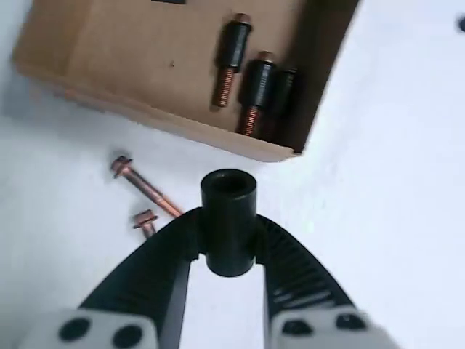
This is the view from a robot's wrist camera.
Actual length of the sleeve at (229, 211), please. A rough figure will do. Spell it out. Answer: four centimetres
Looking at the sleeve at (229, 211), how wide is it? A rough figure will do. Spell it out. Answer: two centimetres
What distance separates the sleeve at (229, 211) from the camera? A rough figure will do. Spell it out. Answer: twelve centimetres
